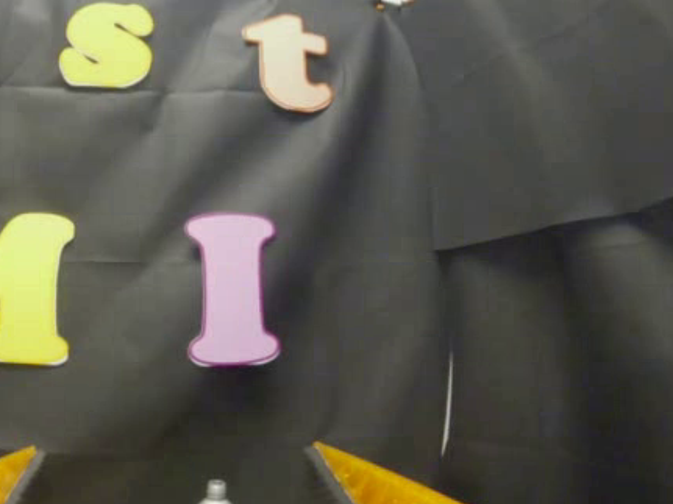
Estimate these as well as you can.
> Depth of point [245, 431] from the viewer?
About 85.4 centimeters from the camera.
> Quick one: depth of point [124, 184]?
Estimated at 84.2 centimeters.
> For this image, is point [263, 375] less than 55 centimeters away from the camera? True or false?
false
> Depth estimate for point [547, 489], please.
It's about 72.8 centimeters away.
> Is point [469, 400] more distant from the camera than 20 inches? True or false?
true
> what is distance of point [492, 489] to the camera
Roughly 83.3 centimeters.
